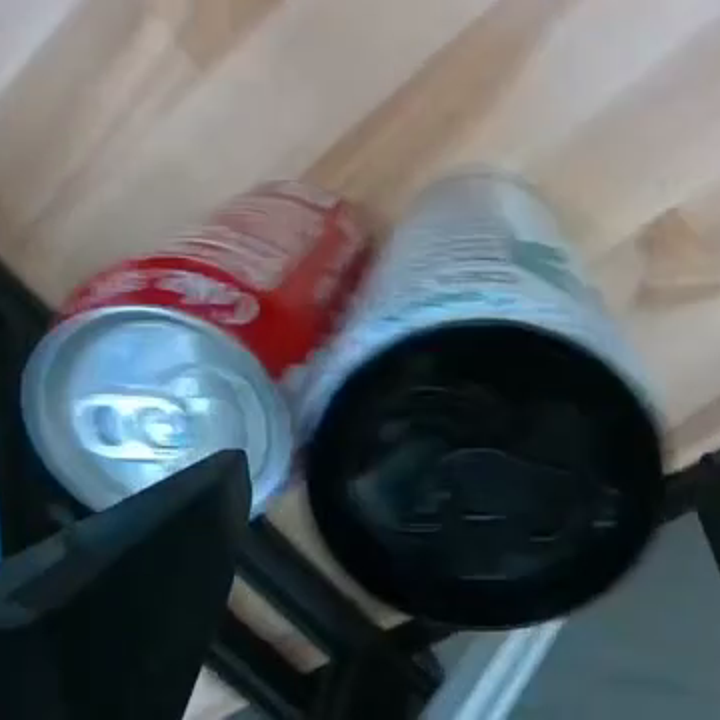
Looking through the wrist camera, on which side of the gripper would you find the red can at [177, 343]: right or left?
left

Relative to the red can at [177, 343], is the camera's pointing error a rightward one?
yes

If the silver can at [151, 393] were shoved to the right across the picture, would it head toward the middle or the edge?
the middle

